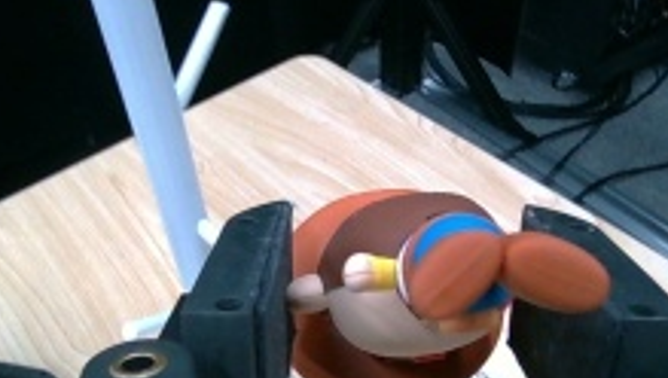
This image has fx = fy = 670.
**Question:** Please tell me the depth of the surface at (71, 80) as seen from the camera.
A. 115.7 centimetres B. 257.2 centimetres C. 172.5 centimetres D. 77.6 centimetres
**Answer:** A

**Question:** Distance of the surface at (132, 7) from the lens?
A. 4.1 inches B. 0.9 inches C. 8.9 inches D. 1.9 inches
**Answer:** C

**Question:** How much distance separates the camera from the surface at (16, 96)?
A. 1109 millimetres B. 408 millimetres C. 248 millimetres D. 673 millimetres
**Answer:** A

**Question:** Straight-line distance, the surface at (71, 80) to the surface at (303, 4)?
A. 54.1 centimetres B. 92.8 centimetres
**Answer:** A

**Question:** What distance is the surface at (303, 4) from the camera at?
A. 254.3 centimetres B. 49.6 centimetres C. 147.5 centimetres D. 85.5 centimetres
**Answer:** C

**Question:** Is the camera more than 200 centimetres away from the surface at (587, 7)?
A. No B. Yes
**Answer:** A

